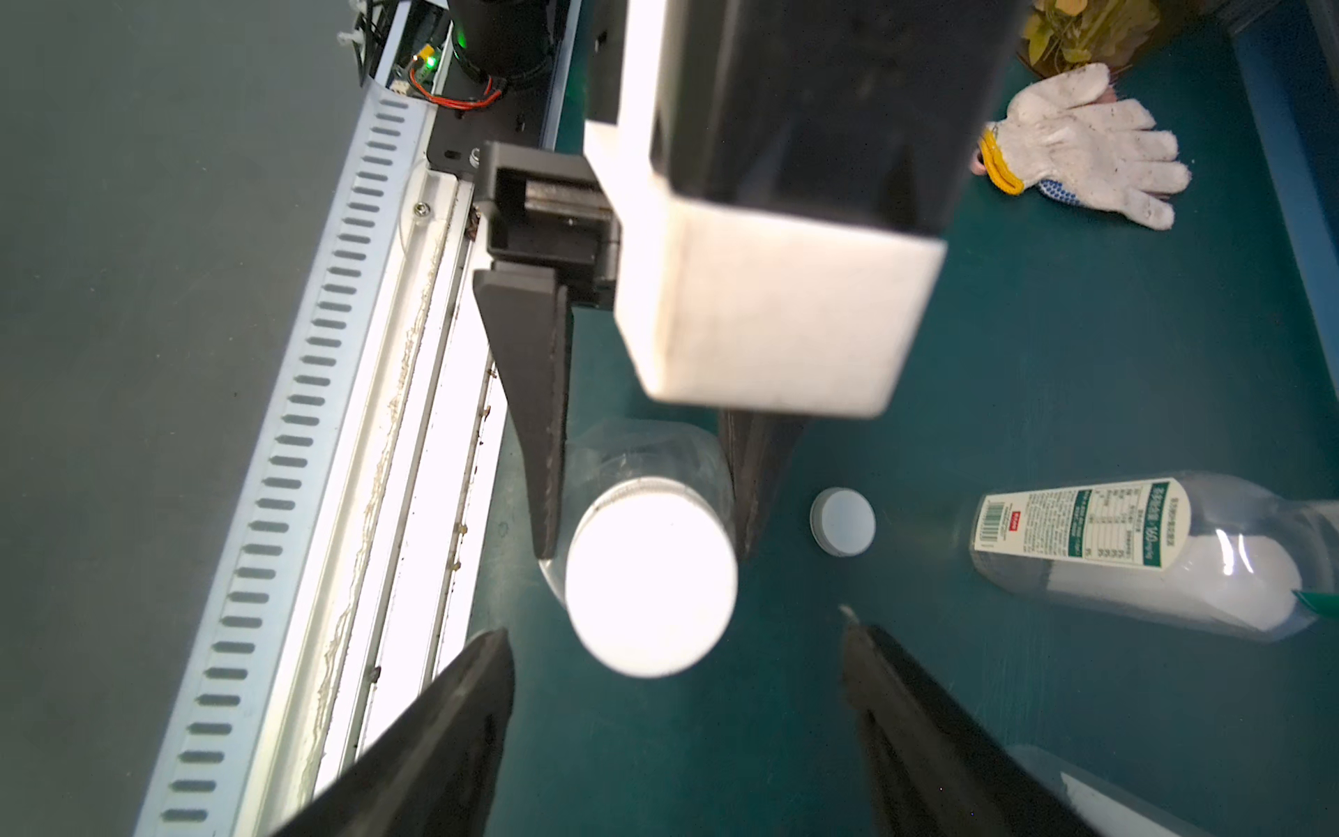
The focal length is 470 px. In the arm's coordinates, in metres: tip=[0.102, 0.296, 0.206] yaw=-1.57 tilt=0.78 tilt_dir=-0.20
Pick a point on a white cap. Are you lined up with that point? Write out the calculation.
White cap: pixel (650, 587)
Where the gripper would land if it went straight down: (665, 651)
Offset right in the image ~ -0.004 m
Offset up in the image ~ 0.012 m
Image right, in the arm's axes = (cos(yaw), sin(yaw)) = (cos(-1.57), sin(-1.57)) = (0.001, -1.000)
Image up, in the arm's axes = (-sin(yaw), cos(yaw)) = (1.000, 0.001)
Move = offset right * image right + offset up * image up = -0.004 * (0.001, -1.000) + 0.012 * (1.000, 0.001) = (0.012, 0.004) m
Goal = tip + move = (0.102, 0.296) + (0.012, 0.004) = (0.114, 0.300) m
Length of the move = sqrt(0.012**2 + 0.004**2) = 0.013 m
Lined up (within 0.02 m)? 0.013 < 0.02, so yes
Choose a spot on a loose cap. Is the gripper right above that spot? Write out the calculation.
Loose cap: pixel (842, 521)
Where the gripper would land if it went straight down: (665, 651)
Offset right in the image ~ 0.150 m
Offset up in the image ~ 0.038 m
Image right, in the arm's axes = (cos(yaw), sin(yaw)) = (cos(-1.57), sin(-1.57)) = (0.001, -1.000)
Image up, in the arm's axes = (-sin(yaw), cos(yaw)) = (1.000, 0.001)
Move = offset right * image right + offset up * image up = 0.150 * (0.001, -1.000) + 0.038 * (1.000, 0.001) = (0.038, -0.150) m
Goal = tip + move = (0.102, 0.296) + (0.038, -0.150) = (0.140, 0.146) m
Length of the move = sqrt(0.038**2 + (-0.150)**2) = 0.155 m
Lined up (within 0.02 m)? 0.155 >= 0.02, so no
